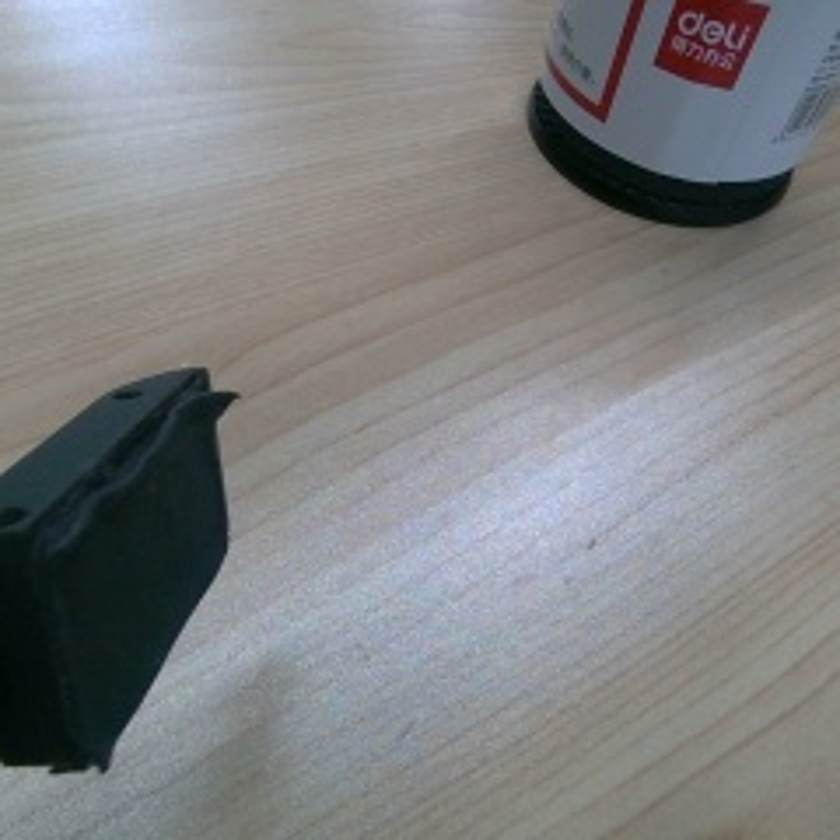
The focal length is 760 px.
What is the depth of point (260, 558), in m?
0.14
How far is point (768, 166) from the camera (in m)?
0.20
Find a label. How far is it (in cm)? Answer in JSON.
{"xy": [698, 82], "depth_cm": 17.8}
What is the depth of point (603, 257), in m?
0.20
